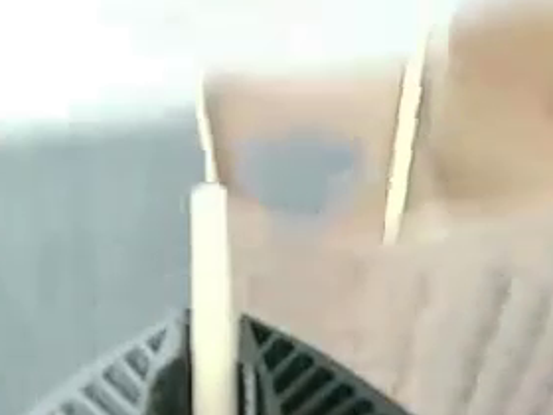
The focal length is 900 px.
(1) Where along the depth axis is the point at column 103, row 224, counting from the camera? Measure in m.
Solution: 0.469 metres
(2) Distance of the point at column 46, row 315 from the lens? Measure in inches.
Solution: 17.0 inches
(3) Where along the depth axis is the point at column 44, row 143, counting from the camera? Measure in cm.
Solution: 49.7 centimetres
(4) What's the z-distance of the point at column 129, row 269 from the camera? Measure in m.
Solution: 0.454 metres
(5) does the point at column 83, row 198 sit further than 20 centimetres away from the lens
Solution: yes
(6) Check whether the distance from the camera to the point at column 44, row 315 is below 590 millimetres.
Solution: yes
